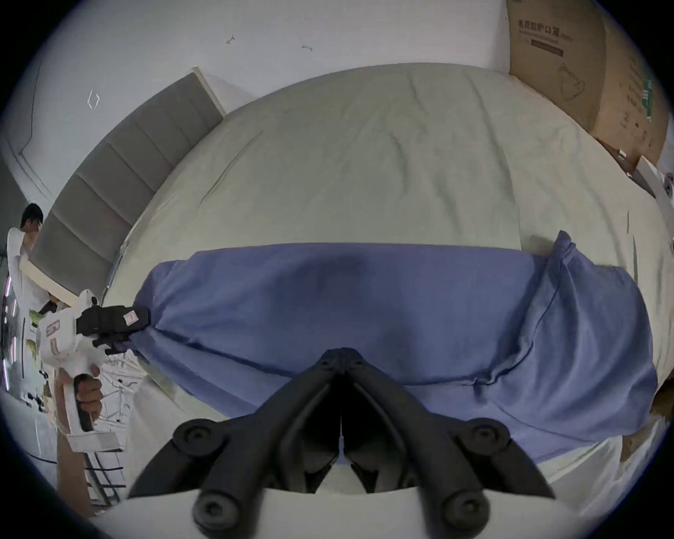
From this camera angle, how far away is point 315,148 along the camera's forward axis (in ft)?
0.982

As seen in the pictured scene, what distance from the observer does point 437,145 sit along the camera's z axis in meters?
0.229

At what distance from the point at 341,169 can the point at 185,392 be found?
0.337m

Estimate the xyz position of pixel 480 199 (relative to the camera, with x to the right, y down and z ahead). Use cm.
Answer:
(15.1, -7.3, 17.6)

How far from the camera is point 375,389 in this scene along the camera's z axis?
6.8cm

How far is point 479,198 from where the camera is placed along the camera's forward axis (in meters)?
0.176

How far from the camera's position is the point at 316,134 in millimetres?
327

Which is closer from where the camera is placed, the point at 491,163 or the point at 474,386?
the point at 474,386

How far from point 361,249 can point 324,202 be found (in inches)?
3.46

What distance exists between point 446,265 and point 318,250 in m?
0.111

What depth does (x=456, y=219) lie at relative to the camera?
174 millimetres

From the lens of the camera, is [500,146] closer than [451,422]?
No

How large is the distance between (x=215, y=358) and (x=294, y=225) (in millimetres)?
164

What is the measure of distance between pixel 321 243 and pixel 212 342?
0.499 ft

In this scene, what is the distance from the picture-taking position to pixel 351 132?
0.296m

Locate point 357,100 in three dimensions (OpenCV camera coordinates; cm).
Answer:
(4.6, -39.3, 37.6)

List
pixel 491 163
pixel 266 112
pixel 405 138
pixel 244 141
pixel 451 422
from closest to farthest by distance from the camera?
pixel 451 422 → pixel 491 163 → pixel 405 138 → pixel 244 141 → pixel 266 112

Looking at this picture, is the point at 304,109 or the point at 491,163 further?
the point at 304,109

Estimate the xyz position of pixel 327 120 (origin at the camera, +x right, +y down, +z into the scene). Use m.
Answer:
(-0.020, -0.304, 0.350)

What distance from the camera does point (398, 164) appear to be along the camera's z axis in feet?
0.751

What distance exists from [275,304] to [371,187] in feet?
0.534

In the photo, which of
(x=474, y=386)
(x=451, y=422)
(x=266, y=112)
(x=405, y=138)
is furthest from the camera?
(x=266, y=112)

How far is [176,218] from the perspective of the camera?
356 mm
